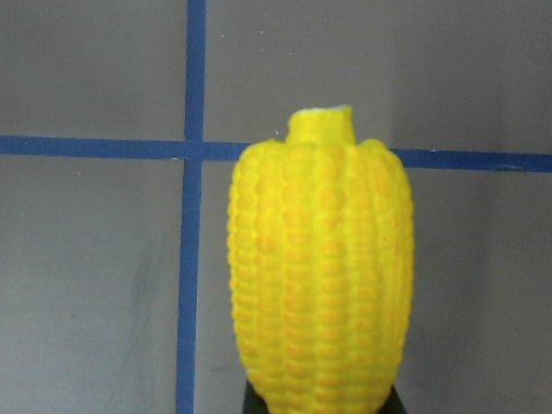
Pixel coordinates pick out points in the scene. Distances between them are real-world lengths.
Input: How far are the spot at pixel (320, 342) and the spot at pixel (289, 171) from each other? Answer in a sentence.
Output: The distance is about 0.047 meters.
Input: Could you estimate how much farther the spot at pixel (33, 189) is from the camera than the spot at pixel (348, 281)? Answer in a sentence.
Output: My estimate is 0.137 meters.
Input: The spot at pixel (79, 326) and the spot at pixel (289, 171): which of them is farther from the lens? Answer in a sentence.
Output: The spot at pixel (79, 326) is further away.
Input: Could you check if the spot at pixel (340, 191) is closer to the camera than 0.08 meters?
Output: no
Input: Tell me which of the spot at pixel (320, 342) and the spot at pixel (124, 246) is more distant from the lens. Answer in a sentence.
Output: The spot at pixel (124, 246) is the more distant one.
Input: Please give distance of the spot at pixel (348, 281) from the spot at pixel (124, 246). Answer in a sentence.
Output: My estimate is 0.170 meters.
